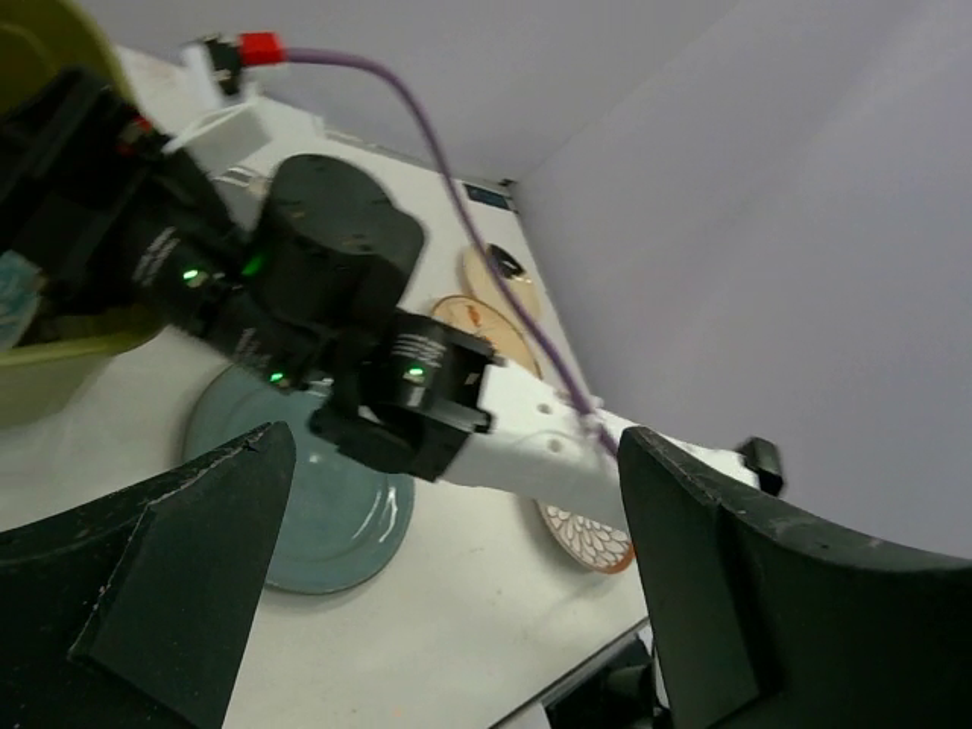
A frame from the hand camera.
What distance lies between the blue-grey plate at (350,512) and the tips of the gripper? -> 42.3 centimeters
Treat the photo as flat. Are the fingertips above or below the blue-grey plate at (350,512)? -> above
